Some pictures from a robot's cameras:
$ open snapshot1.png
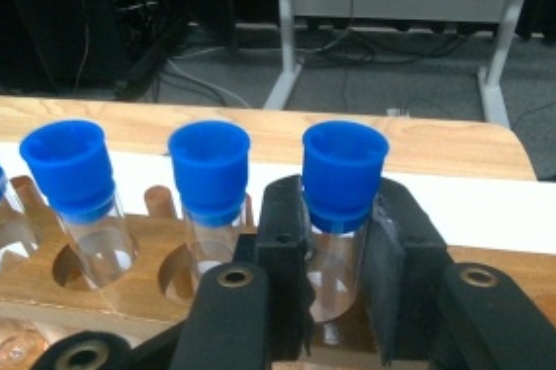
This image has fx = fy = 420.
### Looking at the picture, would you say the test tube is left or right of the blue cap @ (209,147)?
Left.

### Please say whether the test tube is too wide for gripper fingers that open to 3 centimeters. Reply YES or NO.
NO.

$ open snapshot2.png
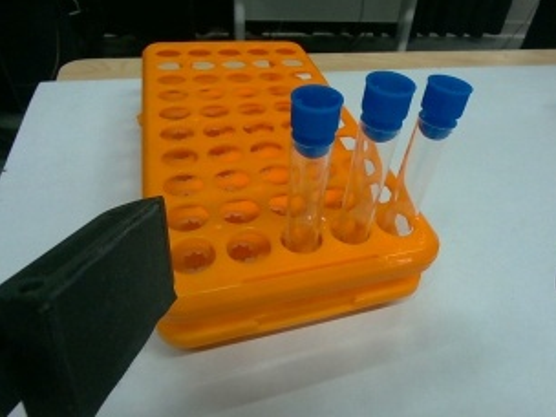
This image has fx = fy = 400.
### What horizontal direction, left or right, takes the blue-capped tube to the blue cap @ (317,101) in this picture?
Left.

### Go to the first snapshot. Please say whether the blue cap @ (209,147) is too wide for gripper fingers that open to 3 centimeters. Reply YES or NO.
NO.

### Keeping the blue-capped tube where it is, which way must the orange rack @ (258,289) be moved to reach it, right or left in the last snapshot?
Right.

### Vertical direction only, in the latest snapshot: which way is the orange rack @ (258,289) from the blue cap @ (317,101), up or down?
Down.

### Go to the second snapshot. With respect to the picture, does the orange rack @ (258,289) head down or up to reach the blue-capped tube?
Up.

